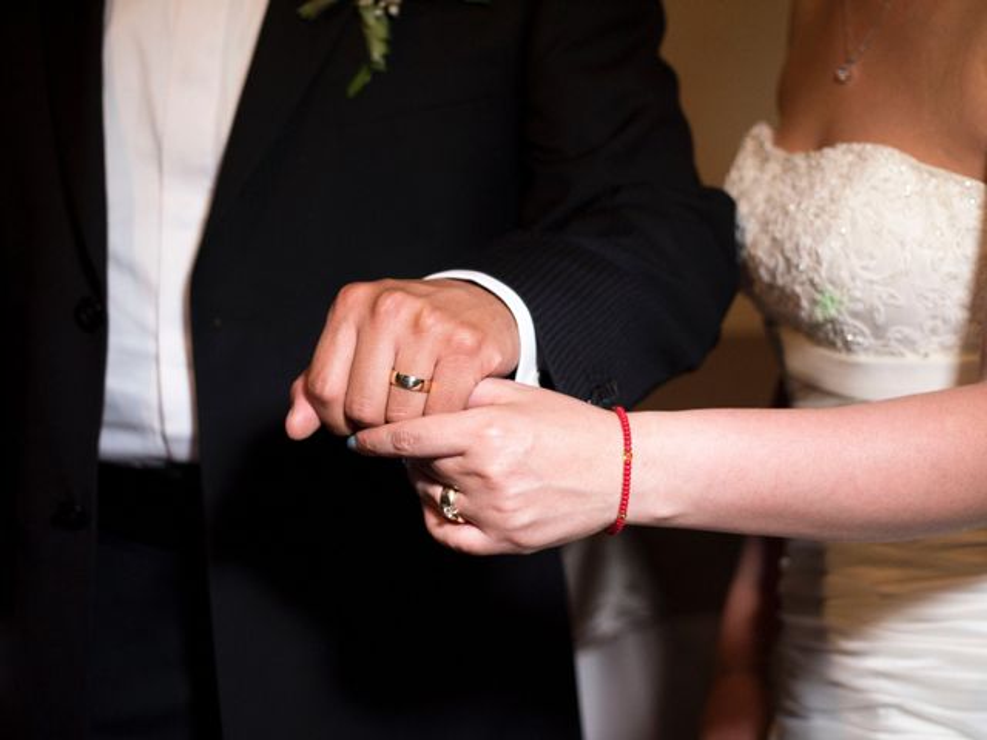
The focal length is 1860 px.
Estimate, in the real 3D scene, the distance from the red string bracelet seen at (625, 474) to the white shirt cuff seen at (518, 318). In meters, please.
I get 0.134 m.

the depth at point (326, 566), in meters?
1.100 m from the camera.

How far into the scene is the white shirt cuff seen at (518, 318), counting from the camera, in meters?
0.957 m, roughly.

How far does the camera sit from the red string bracelet seen at (625, 474), in meters?
Depth: 0.856 m.

Which lies at the greater depth: point (409, 77) or point (451, 387)?
The farther one is point (409, 77).

Does the gap between the lens and point (421, 620) exceed 2 m? (yes/no)
No

Let me check the distance from point (421, 620) to point (451, 387). In meters, please.
Somewhere around 0.281 m.

